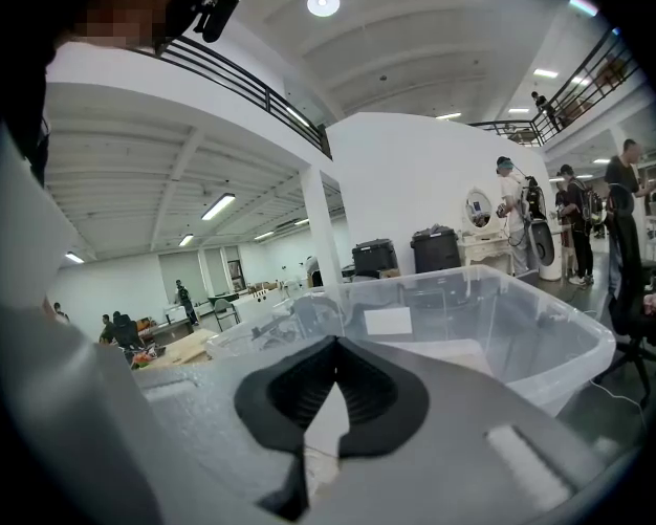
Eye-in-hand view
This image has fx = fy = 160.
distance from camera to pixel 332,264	216 cm.
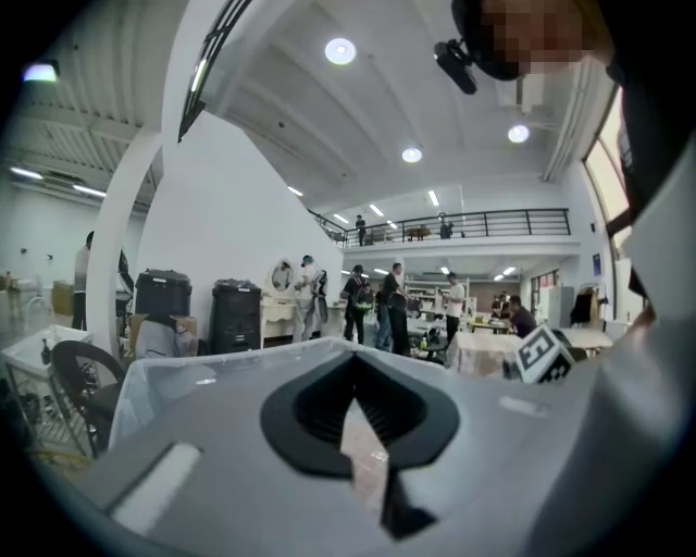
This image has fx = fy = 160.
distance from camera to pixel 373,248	597 cm.
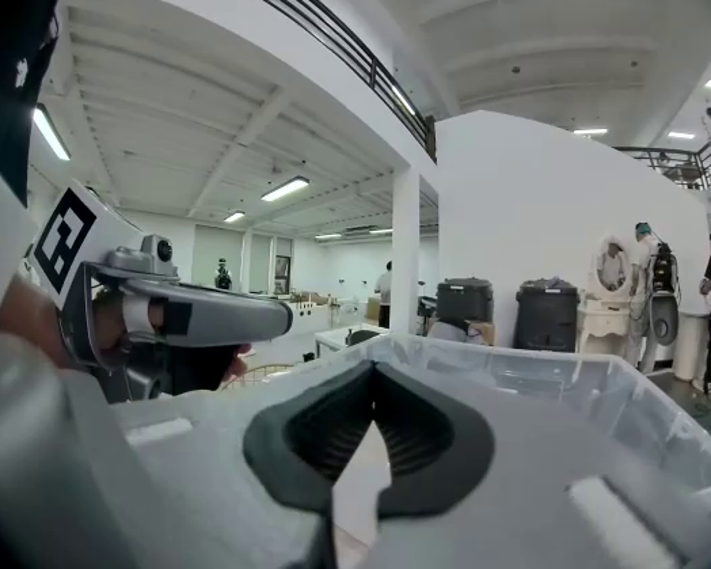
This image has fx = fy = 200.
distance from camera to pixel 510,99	340 cm.
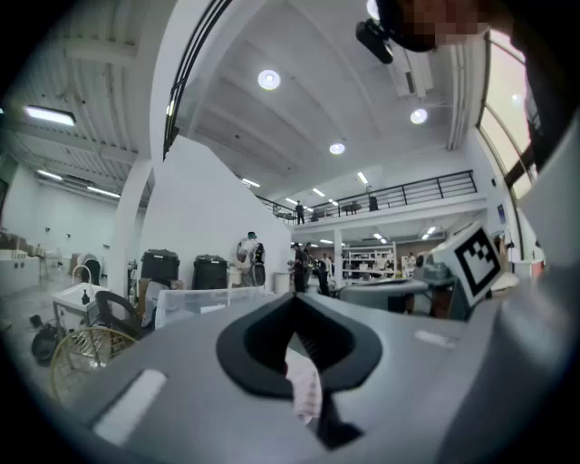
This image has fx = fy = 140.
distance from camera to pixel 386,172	642 cm.
